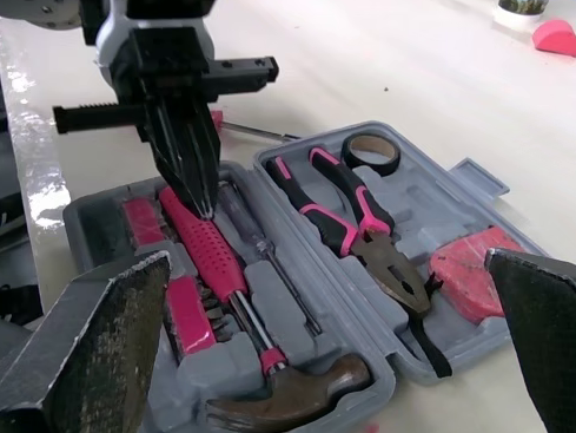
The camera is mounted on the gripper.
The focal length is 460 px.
Give me the direct distance from the surface at (169, 71) to the tape roll at (370, 153). Use meters.
Answer:
Approximately 0.175 m.
need distance the pink-handled hammer at (286, 397) to the screwdriver at (262, 248)
Use meters.
Answer:
Approximately 0.095 m.
What's the depth to the red tape measure at (475, 273)? Use meters.
Answer:
Approximately 0.255 m.
How far back from the lens is the surface at (184, 183)? Use meters.
Answer:
Approximately 0.223 m.
I need to know which is nearer the camera, the pink-handled hammer at (286, 397) or the screwdriver at (262, 248).
Answer:
The pink-handled hammer.
